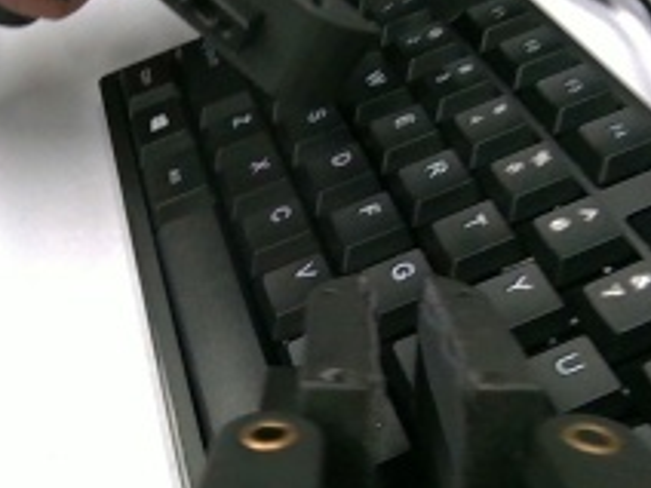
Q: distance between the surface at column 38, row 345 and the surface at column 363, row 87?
That's roughly 109 mm.
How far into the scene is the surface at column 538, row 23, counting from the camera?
About 185 mm from the camera.
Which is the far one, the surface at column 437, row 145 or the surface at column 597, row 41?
Looks like the surface at column 597, row 41.
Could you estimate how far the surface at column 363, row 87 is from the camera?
That's 183 mm.
